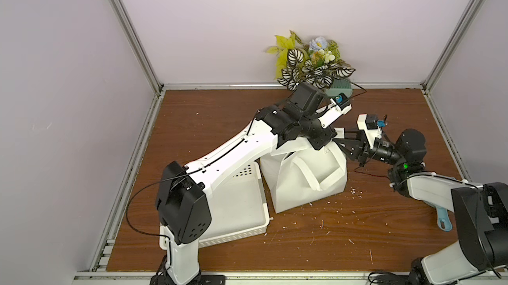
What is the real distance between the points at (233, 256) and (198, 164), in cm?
45.4
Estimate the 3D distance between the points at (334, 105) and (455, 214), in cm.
32.6
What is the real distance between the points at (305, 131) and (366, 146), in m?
0.195
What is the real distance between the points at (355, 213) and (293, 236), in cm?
20.6
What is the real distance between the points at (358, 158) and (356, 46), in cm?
51.1
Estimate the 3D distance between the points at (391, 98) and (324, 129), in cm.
62.4
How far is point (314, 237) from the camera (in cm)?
83.9
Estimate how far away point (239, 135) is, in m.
0.550
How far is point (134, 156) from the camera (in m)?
1.084
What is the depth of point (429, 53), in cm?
113.9
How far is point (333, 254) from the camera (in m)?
0.809
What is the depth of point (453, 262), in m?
0.551
